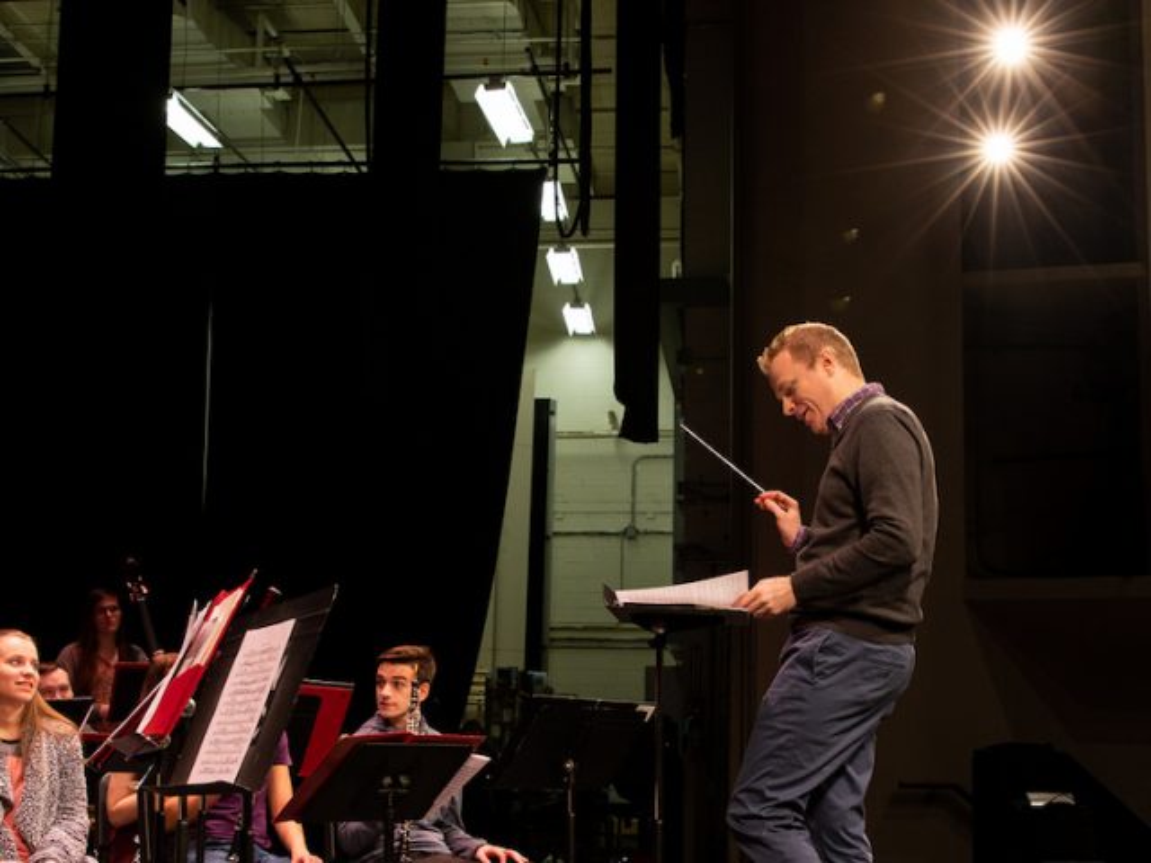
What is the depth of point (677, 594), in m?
3.316
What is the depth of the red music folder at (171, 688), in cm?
250.6
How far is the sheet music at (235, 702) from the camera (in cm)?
236.3
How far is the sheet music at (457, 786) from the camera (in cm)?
412.5
